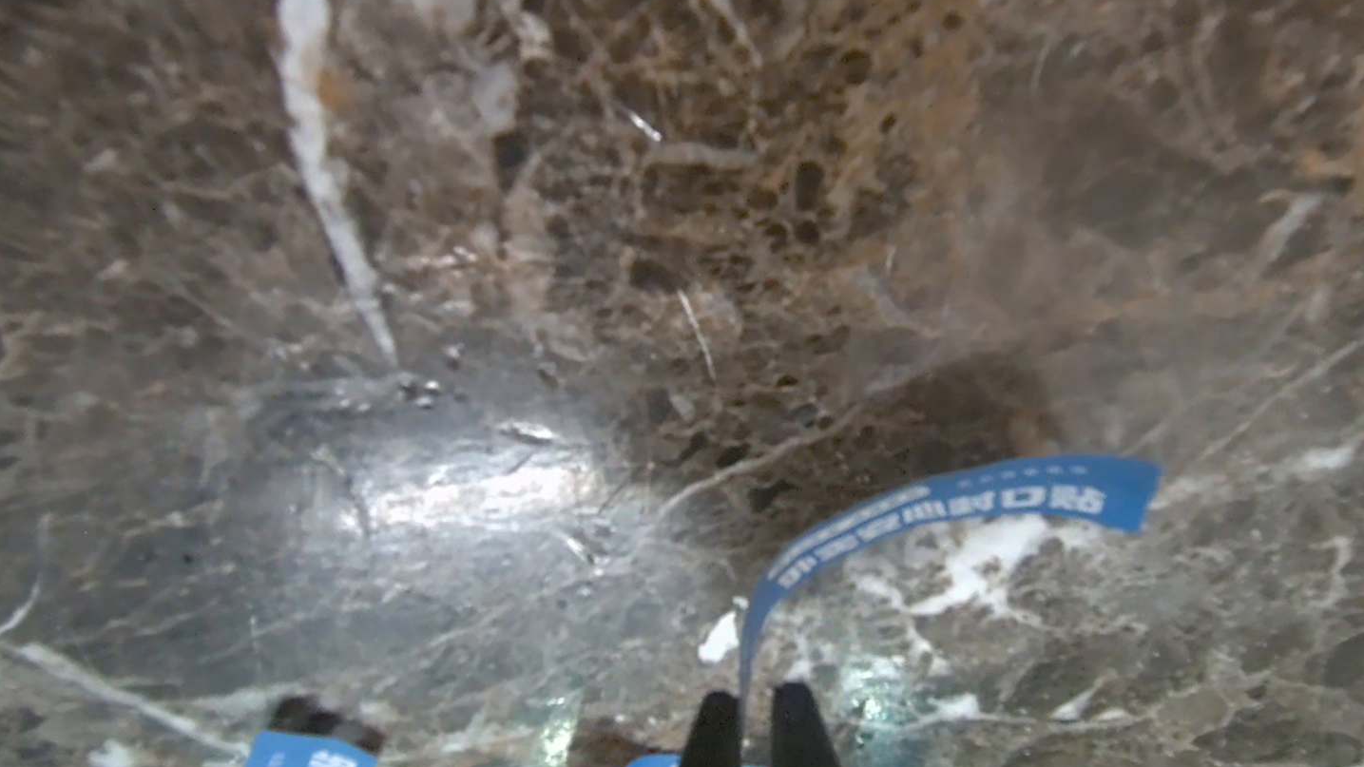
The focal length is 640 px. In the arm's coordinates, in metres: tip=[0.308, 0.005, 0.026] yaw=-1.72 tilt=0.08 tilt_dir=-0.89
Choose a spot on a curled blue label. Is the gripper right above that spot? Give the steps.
Curled blue label: at (961, 503)
Where the gripper would land: (752, 633)
Gap right in the image ≈ 0.033 m
Gap up in the image ≈ 0.024 m
Image right, in the arm's axes = (cos(yaw), sin(yaw)) = (cos(-1.72), sin(-1.72)) = (-0.149, -0.989)
Image up, in the arm's axes = (-sin(yaw), cos(yaw)) = (0.989, -0.149)
Move = gap right × image right + gap up × image up = 0.033 × (-0.149, -0.989) + 0.024 × (0.989, -0.149) = (0.019, -0.036) m
New position = tip + move = (0.308, 0.005) + (0.019, -0.036) = (0.327, -0.031) m
Distance to move = √(0.019² + (-0.036)²) = 0.041 m
Lined up (within 0.02 m)? 0.041 ≥ 0.02, so no
